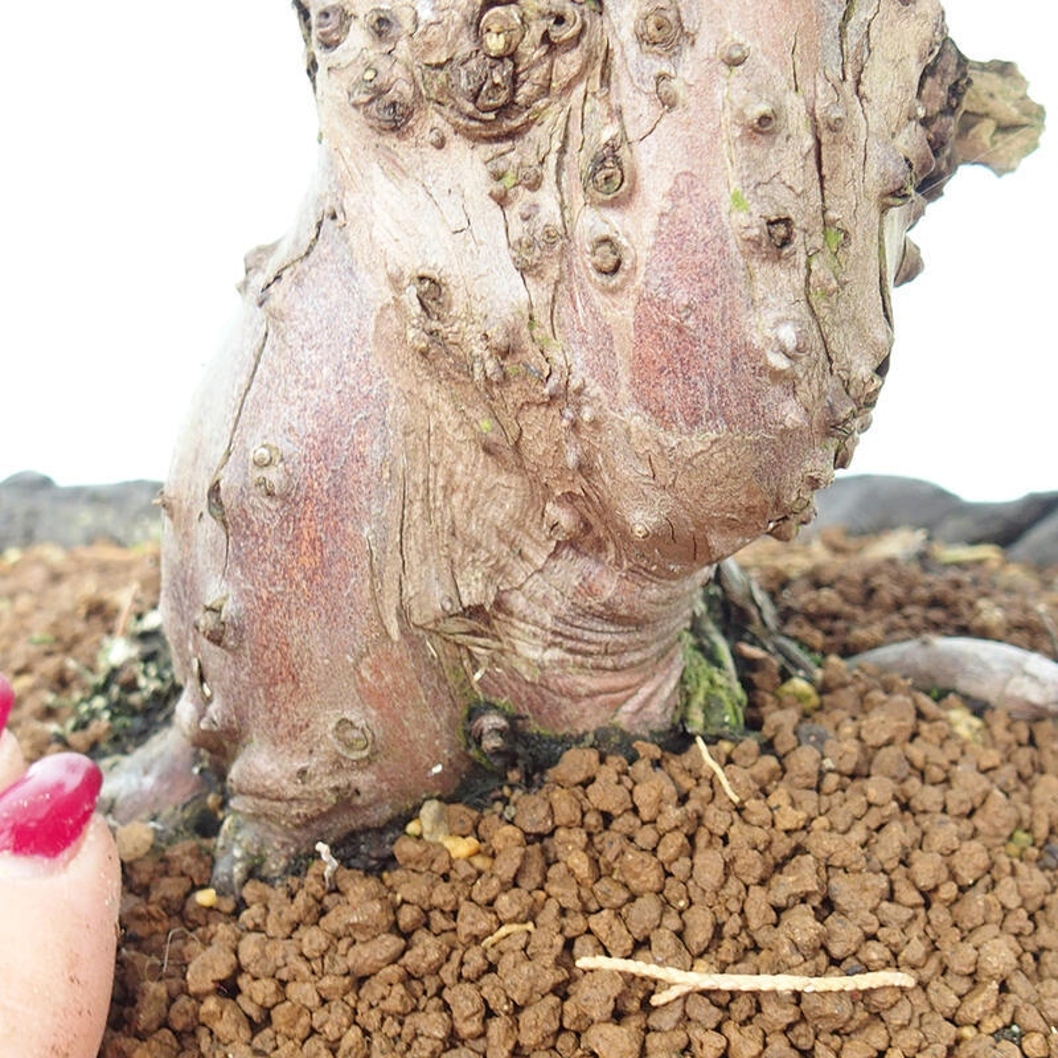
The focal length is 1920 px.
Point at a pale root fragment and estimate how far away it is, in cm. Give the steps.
Location: (743, 979)
Edges: (577, 966), (913, 987)
Size in the image = sqrt((913 - 577)^2 + (987 - 966)^2) = 337 px
Physical size ≈ 4.2 cm
Depth = focal length * physical size / size in the image = 1920 * 4.2 / 337 = 23.9 cm
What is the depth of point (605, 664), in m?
0.259
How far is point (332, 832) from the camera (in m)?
0.262
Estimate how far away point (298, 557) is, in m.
0.247
